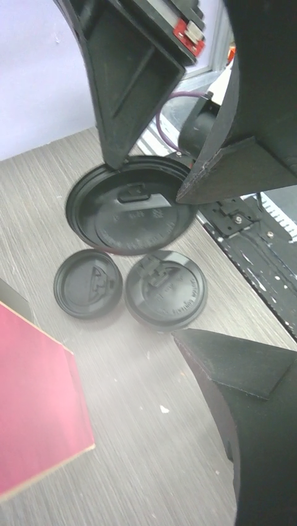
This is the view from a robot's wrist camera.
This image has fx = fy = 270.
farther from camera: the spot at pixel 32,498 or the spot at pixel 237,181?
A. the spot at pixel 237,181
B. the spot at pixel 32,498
B
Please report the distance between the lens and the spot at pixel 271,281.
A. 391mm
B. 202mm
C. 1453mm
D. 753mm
A
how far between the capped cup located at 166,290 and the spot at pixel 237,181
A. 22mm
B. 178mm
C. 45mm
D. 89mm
B
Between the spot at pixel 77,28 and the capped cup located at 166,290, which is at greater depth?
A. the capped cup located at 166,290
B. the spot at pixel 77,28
A
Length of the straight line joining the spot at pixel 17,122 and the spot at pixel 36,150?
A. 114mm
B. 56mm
B
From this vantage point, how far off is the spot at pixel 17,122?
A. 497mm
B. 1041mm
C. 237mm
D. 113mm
A
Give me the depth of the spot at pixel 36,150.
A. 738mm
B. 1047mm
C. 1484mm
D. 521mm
D
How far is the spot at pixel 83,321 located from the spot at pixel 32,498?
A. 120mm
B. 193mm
B
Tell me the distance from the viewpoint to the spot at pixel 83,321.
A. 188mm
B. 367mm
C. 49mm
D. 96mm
B
